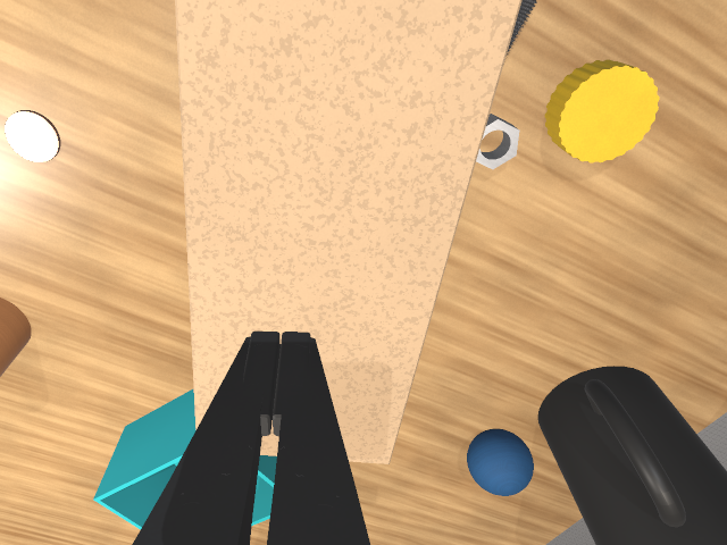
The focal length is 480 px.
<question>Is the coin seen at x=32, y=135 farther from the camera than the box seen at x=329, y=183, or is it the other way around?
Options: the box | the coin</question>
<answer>the coin</answer>
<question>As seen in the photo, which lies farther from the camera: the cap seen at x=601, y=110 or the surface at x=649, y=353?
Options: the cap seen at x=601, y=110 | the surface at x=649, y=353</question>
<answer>the surface at x=649, y=353</answer>
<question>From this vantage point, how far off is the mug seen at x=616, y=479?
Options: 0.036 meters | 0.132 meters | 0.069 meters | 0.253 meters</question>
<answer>0.253 meters</answer>
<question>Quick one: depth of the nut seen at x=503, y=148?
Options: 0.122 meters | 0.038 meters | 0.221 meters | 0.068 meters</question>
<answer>0.221 meters</answer>
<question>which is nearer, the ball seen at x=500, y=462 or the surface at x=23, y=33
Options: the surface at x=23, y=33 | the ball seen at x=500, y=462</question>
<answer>the surface at x=23, y=33</answer>
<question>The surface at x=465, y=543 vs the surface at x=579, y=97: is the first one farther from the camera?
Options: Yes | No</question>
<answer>Yes</answer>
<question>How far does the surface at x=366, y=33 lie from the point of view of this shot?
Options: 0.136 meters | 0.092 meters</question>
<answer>0.136 meters</answer>
